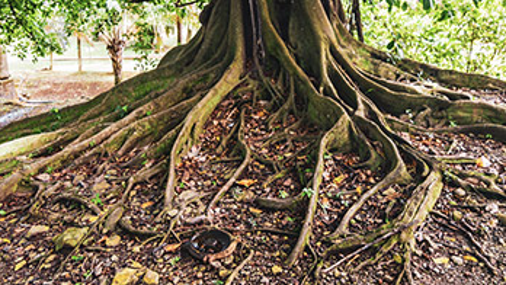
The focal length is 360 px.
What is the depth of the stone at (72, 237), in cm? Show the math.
Endpoints: (52, 239), (87, 233)
Physical size: about 26.0 cm
Apparent size = sqrt((87 - 52)^2 + (239 - 233)^2) = 36 px
Depth = focal length * physical size / apparent size = 360 * 26.0 / 36 = 260.0 cm
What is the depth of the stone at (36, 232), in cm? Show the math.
Endpoints: (26, 233), (49, 228)
Physical size: about 18.7 cm
Apparent size = sqrt((49 - 26)^2 + (233 - 228)^2) = 24 px
Depth = focal length * physical size / apparent size = 360 * 18.7 / 24 = 280.5 cm
